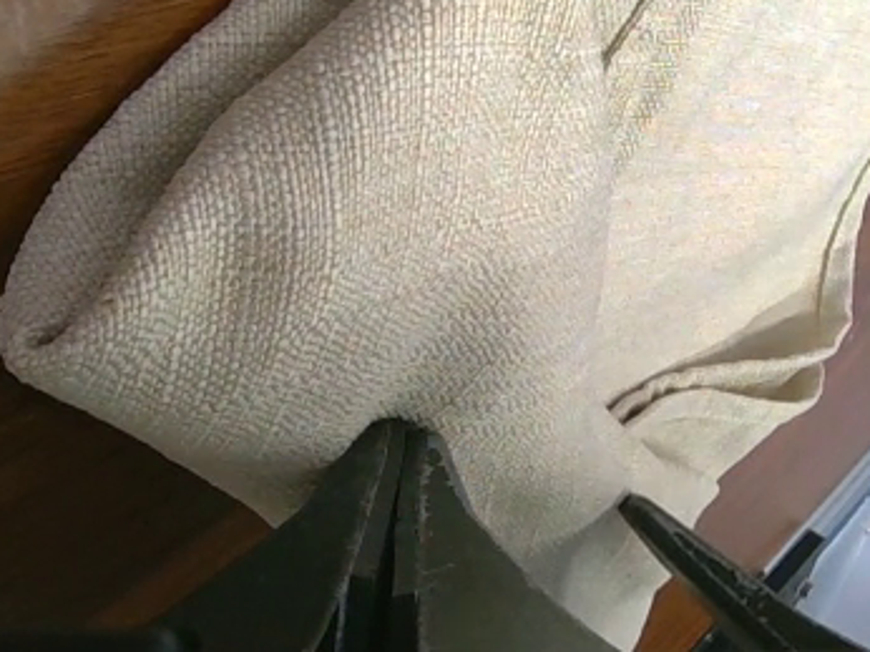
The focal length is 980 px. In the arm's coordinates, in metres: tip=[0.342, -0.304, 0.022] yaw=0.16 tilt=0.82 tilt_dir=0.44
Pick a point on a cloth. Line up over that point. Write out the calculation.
Cloth: pixel (509, 174)
Spot straight below the gripper: (347, 404)
Offset right in the picture ~ 0.012 m
Offset up in the picture ~ 0.045 m
Picture right, in the arm's axes = (cos(yaw), sin(yaw)) = (cos(0.16), sin(0.16)) = (0.987, 0.159)
Picture up, in the arm's axes = (-sin(yaw), cos(yaw)) = (-0.159, 0.987)
Move = offset right * picture right + offset up * picture up = 0.012 * (0.987, 0.159) + 0.045 * (-0.159, 0.987) = (0.005, 0.046) m
New position = tip + move = (0.342, -0.304) + (0.005, 0.046) = (0.347, -0.258) m
Length of the move = sqrt(0.005**2 + 0.046**2) = 0.046 m
Already lined up (within 0.02 m)? 0.046 >= 0.02, so no
